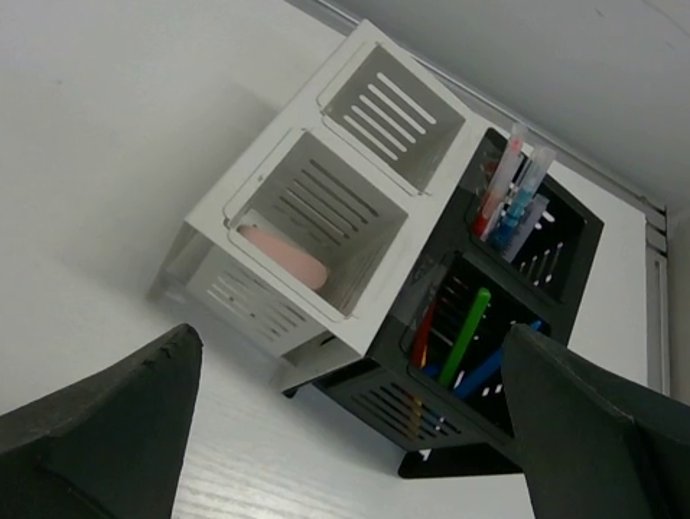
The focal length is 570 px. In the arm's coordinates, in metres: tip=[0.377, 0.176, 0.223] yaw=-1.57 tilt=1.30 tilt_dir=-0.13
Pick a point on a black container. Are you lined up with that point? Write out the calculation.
Black container: at (468, 435)
Where the gripper would land, going straight down: (187, 435)
Gap right in the picture ≈ 0.137 m
Gap up in the picture ≈ -0.005 m
Picture right, in the arm's axes = (cos(yaw), sin(yaw)) = (cos(-1.57), sin(-1.57)) = (0.001, -1.000)
Picture up, in the arm's axes = (-sin(yaw), cos(yaw)) = (1.000, 0.001)
Move = gap right × picture right + gap up × picture up = 0.137 × (0.001, -1.000) + (-0.005) × (1.000, 0.001) = (-0.005, -0.137) m
New position = tip + move = (0.377, 0.176) + (-0.005, -0.137) = (0.372, 0.039) m
Length of the move = √((-0.005)² + (-0.137)²) = 0.137 m
Lined up (within 0.02 m)? 0.137 ≥ 0.02, so no
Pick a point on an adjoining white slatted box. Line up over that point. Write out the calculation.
Adjoining white slatted box: at (358, 200)
Where the gripper would land, going straight down: (187, 435)
Gap right in the picture ≈ 0.065 m
Gap up in the picture ≈ 0.122 m
Picture right, in the arm's axes = (cos(yaw), sin(yaw)) = (cos(-1.57), sin(-1.57)) = (0.001, -1.000)
Picture up, in the arm's axes = (-sin(yaw), cos(yaw)) = (1.000, 0.001)
Move = gap right × picture right + gap up × picture up = 0.065 × (0.001, -1.000) + 0.122 × (1.000, 0.001) = (0.122, -0.065) m
New position = tip + move = (0.377, 0.176) + (0.122, -0.065) = (0.499, 0.111) m
Length of the move = √(0.122² + (-0.065)²) = 0.138 m
Already lined up (within 0.02 m)? 0.138 ≥ 0.02, so no
